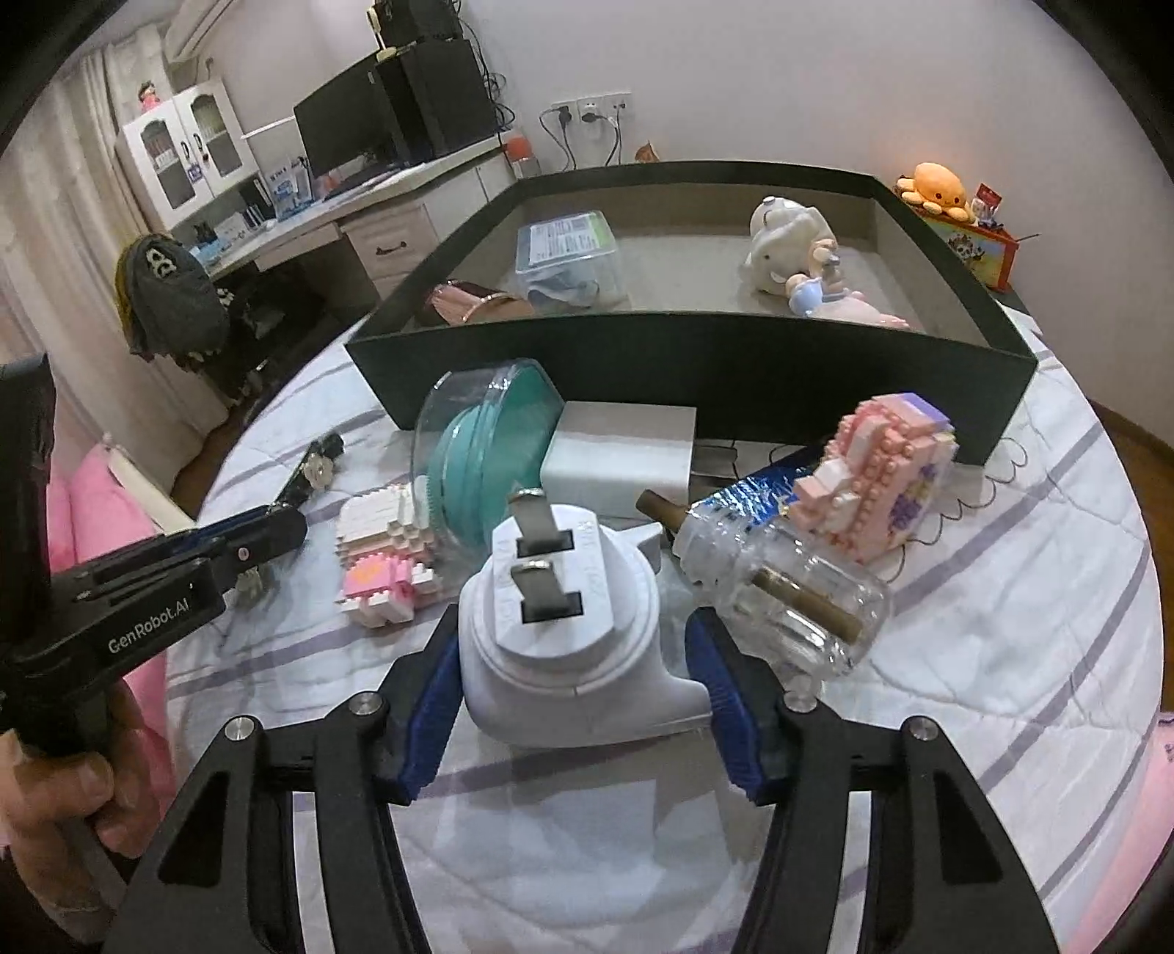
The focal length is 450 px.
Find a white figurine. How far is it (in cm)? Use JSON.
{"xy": [789, 246], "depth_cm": 18.6}
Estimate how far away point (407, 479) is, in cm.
18.8
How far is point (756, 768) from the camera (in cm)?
6.1
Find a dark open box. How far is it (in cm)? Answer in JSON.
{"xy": [698, 353], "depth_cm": 13.7}
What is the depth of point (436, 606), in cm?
14.7
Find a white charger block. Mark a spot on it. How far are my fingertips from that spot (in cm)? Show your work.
Where the fingertips would meet: pixel (582, 628), depth ≈ 12.9 cm
White charger block: pixel (624, 456), depth ≈ 14.6 cm
Forward = object depth − fingertip depth = 14.6 − 12.9 = 1.7 cm
Right of the fingertips ≈ 1.4 cm
Down from the fingertips ≈ -5.2 cm
Straight-line distance = √(forward² + right² + down²) = √(1.7² + 1.4² + (-5.2)²) = 5.6 cm
